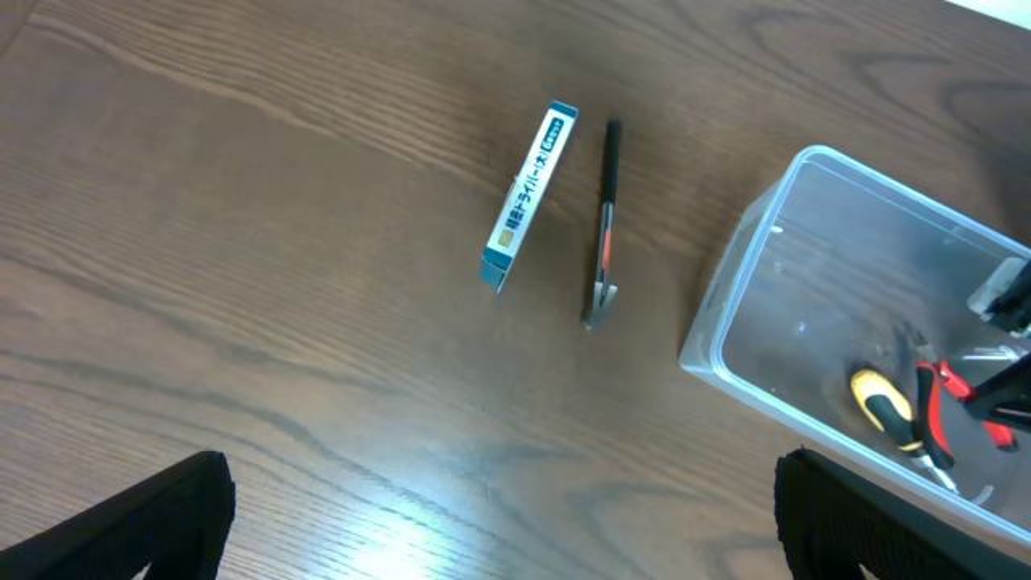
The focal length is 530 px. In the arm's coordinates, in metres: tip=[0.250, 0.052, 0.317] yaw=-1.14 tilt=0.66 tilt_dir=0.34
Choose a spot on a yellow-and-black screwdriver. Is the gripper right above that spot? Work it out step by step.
Yellow-and-black screwdriver: at (886, 408)
Spot straight below the gripper: (485, 417)
Offset right in the image ≈ 0.316 m
Offset up in the image ≈ 0.009 m
Image right, in the arm's axes = (cos(yaw), sin(yaw)) = (cos(-1.14), sin(-1.14)) = (0.418, -0.909)
Image up, in the arm's axes = (-sin(yaw), cos(yaw)) = (0.909, 0.418)
Move = offset right × image right + offset up × image up = 0.316 × (0.418, -0.909) + 0.009 × (0.909, 0.418) = (0.140, -0.283) m
Target = tip + move = (0.250, 0.052) + (0.140, -0.283) = (0.390, -0.231) m
Distance to move = √(0.140² + (-0.283)²) = 0.316 m
Lined up (within 0.02 m)? 0.316 ≥ 0.02, so no
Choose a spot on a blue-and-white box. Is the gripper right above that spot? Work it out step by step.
Blue-and-white box: at (524, 198)
Spot straight below the gripper: (485, 417)
Offset right in the image ≈ 0.023 m
Offset up in the image ≈ 0.153 m
Image right, in the arm's axes = (cos(yaw), sin(yaw)) = (cos(-1.14), sin(-1.14)) = (0.418, -0.909)
Image up, in the arm's axes = (-sin(yaw), cos(yaw)) = (0.909, 0.418)
Move = offset right × image right + offset up × image up = 0.023 × (0.418, -0.909) + 0.153 × (0.909, 0.418) = (0.149, 0.043) m
Target = tip + move = (0.250, 0.052) + (0.149, 0.043) = (0.399, 0.095) m
Distance to move = √(0.149² + 0.043²) = 0.155 m
Lined up (within 0.02 m)? 0.155 ≥ 0.02, so no
